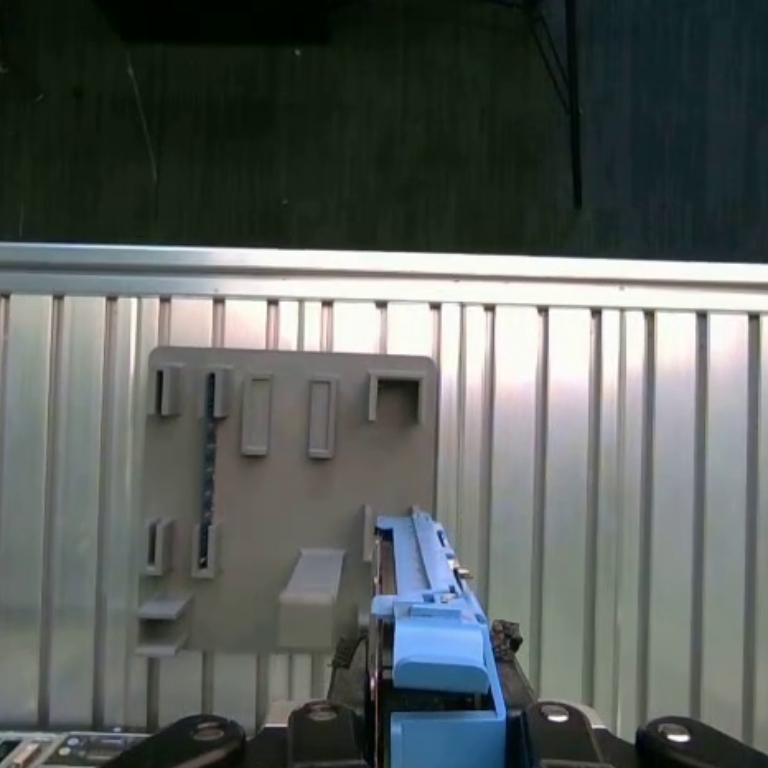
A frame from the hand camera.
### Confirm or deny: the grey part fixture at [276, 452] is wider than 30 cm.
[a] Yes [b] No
[b] No

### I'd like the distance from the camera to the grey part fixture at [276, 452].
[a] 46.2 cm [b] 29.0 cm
[a] 46.2 cm

